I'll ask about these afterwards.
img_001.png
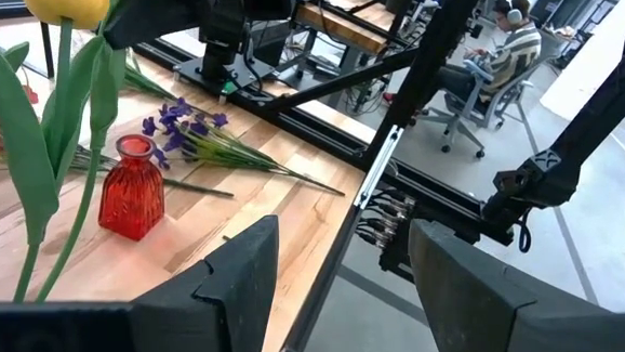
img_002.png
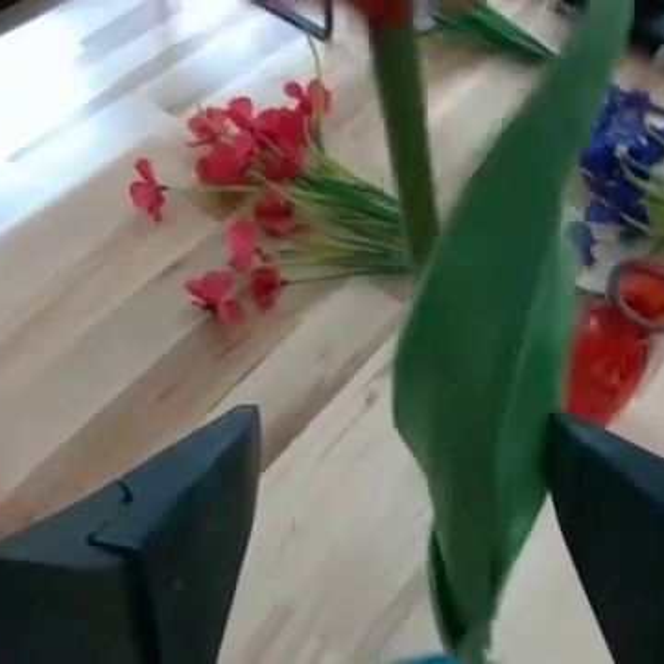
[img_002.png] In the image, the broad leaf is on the right.
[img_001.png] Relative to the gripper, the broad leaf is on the left.
